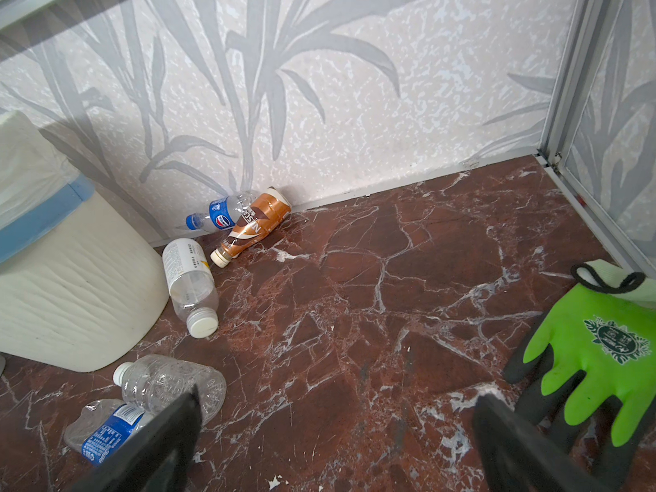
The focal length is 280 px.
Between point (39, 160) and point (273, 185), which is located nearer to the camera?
point (39, 160)

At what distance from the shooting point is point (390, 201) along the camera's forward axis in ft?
1.587

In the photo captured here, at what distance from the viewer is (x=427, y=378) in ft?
0.992

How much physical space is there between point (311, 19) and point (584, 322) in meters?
0.463

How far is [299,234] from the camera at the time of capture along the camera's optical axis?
508 mm

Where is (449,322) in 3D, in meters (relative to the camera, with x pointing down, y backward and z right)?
(0.087, -0.331, 0.147)

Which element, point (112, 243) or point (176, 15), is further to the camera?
point (112, 243)

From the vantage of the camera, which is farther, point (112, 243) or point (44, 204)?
point (112, 243)

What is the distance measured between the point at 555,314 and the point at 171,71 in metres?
0.587

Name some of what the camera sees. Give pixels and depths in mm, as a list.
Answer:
- green glove [614,362]: 244 mm

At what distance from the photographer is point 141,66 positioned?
1.378ft

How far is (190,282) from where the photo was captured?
427mm

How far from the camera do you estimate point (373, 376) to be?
1.054 ft

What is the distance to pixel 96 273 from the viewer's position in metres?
0.400

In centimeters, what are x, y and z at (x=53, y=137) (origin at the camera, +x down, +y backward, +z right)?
(-18.1, -50.2, -48.7)

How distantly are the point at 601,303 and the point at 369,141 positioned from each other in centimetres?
37.6

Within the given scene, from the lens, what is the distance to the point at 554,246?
1.133ft

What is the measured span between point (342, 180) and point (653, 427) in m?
0.484
